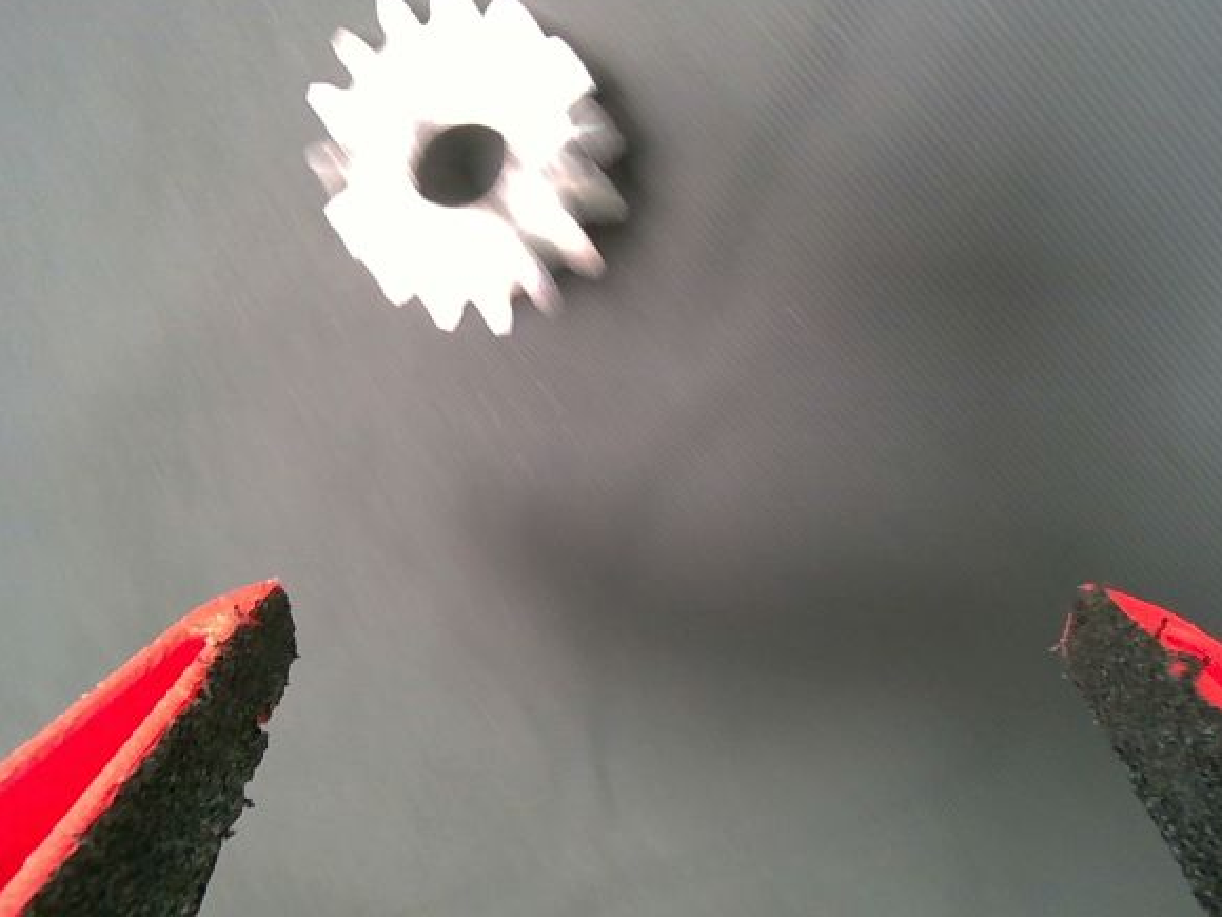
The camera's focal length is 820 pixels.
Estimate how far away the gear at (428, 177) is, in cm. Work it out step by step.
Real span ≈ 4.2 cm
Edges: (343, 240), (582, 66)
Apparent span = √((582 - 343)² + (240 - 66)²) = 296 px
Depth = focal length · real span / apparent span = 820 · 4.2 / 296 = 11.6 cm
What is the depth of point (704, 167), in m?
0.126
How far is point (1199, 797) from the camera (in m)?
0.076
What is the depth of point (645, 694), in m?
0.160
